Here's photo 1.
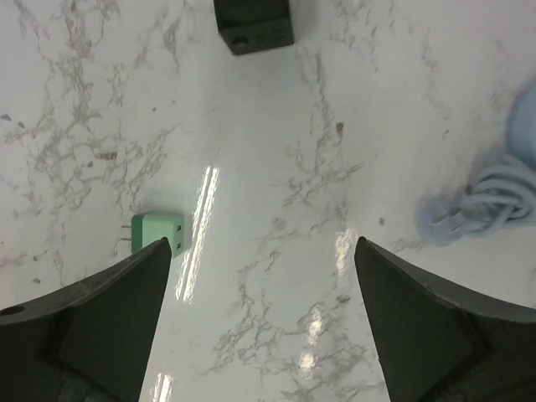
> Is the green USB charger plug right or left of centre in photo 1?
left
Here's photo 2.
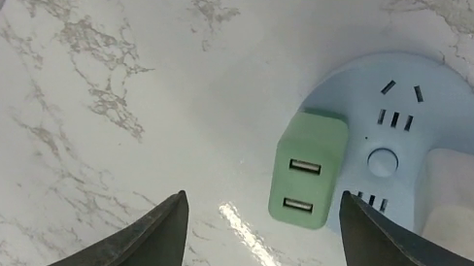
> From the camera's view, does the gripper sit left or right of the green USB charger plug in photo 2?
left
